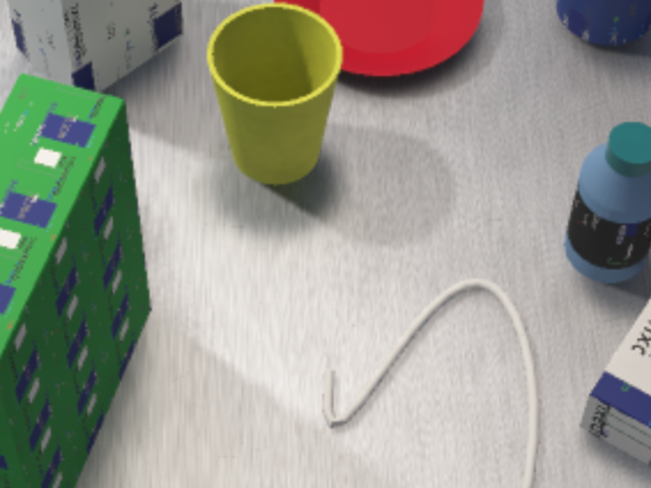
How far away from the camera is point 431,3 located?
3.820 ft

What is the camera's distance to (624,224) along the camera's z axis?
99.3 cm

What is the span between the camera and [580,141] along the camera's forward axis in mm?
1106

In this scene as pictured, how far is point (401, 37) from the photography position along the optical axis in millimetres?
1146

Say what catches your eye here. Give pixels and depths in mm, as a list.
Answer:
- cup (274, 70): 1079 mm

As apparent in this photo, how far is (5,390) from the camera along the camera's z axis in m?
0.798

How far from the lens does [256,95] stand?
3.581 feet
